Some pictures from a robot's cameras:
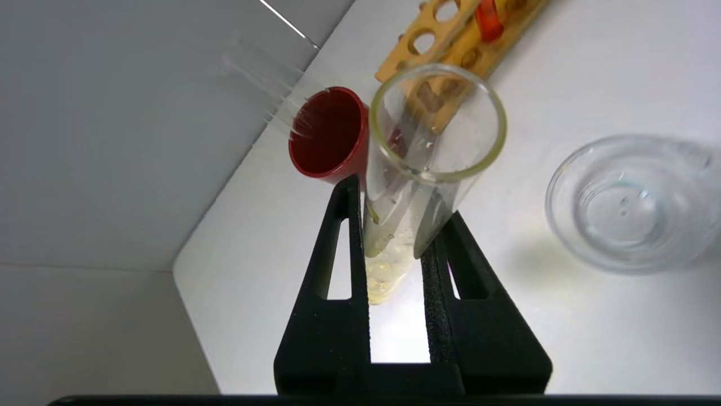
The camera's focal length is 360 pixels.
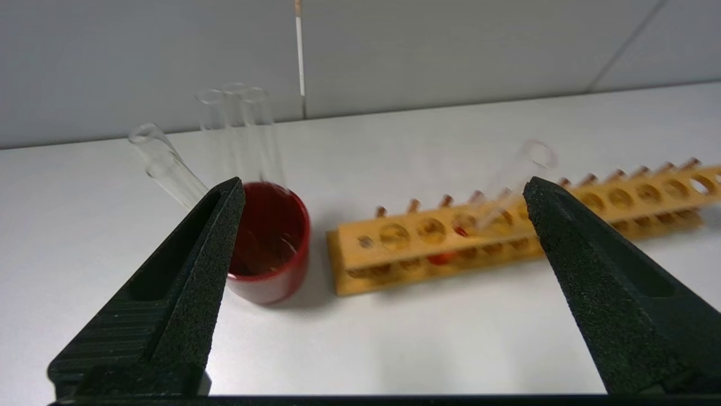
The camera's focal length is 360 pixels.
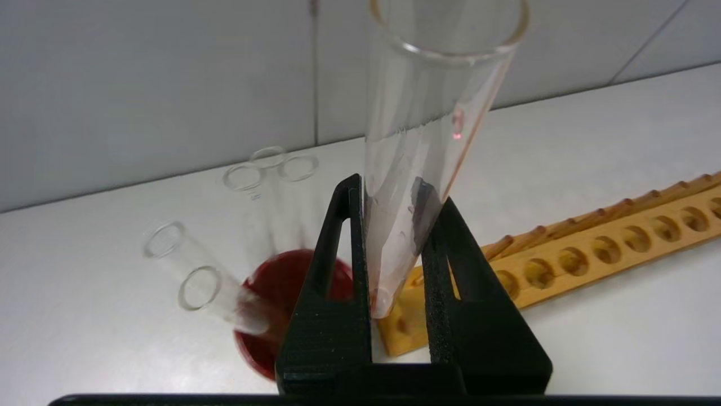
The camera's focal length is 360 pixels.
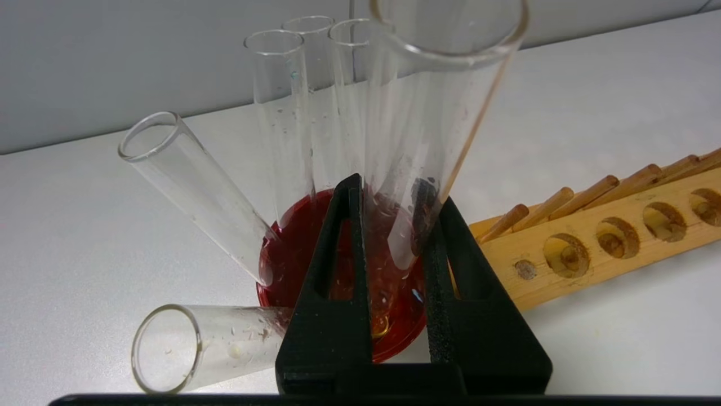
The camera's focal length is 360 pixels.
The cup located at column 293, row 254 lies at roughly 0.16 m from the camera.
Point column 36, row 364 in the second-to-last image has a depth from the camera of 0.28 m.
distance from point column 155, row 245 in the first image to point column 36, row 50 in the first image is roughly 0.29 m
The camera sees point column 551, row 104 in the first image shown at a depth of 0.30 m.
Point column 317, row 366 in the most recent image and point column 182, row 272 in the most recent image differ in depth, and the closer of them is point column 317, row 366 in the most recent image.
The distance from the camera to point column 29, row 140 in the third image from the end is 0.39 m.
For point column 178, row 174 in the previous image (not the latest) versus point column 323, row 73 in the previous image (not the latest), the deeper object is point column 178, row 174 in the previous image (not the latest).
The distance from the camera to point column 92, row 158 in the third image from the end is 0.40 m.
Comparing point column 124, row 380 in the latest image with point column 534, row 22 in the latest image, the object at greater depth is point column 534, row 22 in the latest image.
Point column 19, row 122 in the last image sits 0.26 m from the camera.
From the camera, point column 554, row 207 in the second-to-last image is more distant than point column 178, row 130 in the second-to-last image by 0.07 m.
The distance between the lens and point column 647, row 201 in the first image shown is 0.25 m.
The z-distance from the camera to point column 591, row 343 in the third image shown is 0.32 m.
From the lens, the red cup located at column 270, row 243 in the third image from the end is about 0.33 m away.
